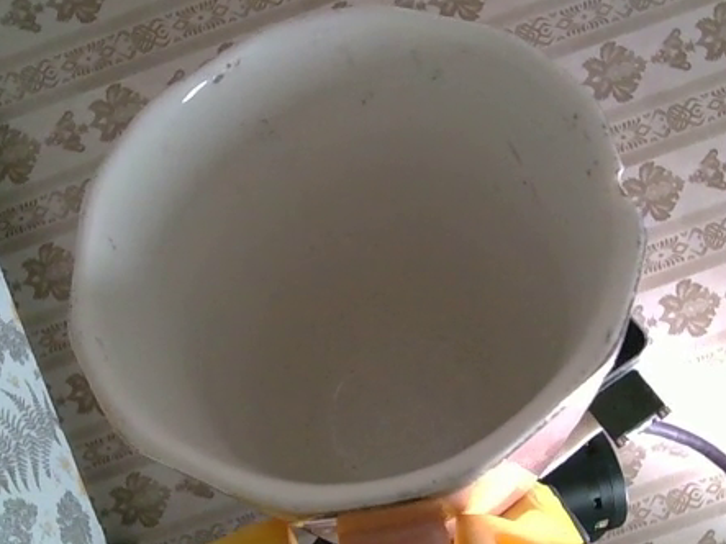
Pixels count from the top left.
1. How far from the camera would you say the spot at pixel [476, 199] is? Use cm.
11.9 cm
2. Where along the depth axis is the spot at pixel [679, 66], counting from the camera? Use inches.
28.6 in
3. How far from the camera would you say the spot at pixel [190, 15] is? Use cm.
72.8 cm
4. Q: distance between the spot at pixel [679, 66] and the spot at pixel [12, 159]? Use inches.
30.0 in
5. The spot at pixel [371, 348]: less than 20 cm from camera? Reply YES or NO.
YES
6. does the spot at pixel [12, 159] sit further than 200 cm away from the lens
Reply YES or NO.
NO
